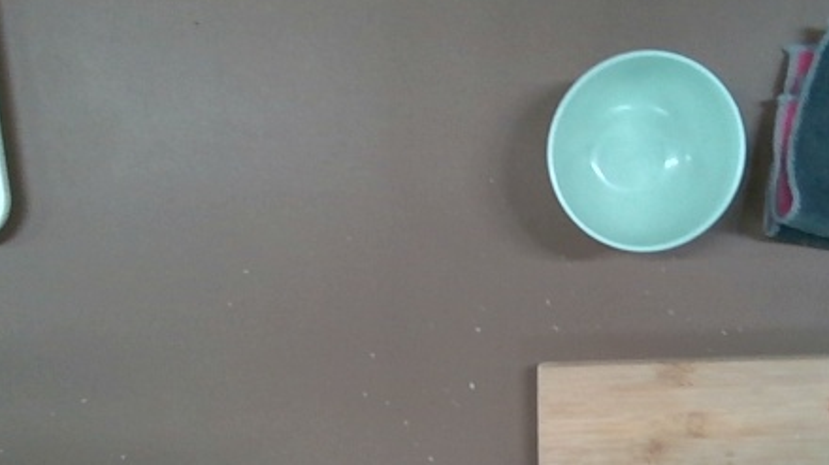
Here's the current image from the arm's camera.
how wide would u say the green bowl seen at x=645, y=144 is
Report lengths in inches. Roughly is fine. 5
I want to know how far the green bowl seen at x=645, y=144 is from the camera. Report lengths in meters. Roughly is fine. 0.48
